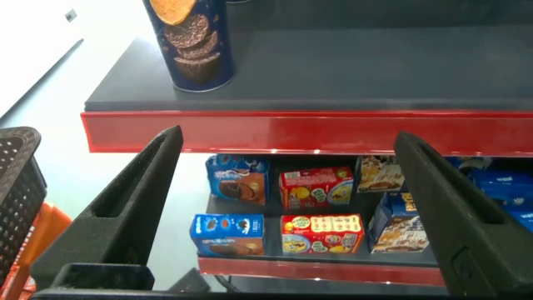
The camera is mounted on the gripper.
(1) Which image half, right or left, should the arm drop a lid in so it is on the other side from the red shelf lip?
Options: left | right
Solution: left
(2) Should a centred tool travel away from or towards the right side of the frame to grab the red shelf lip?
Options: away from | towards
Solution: towards
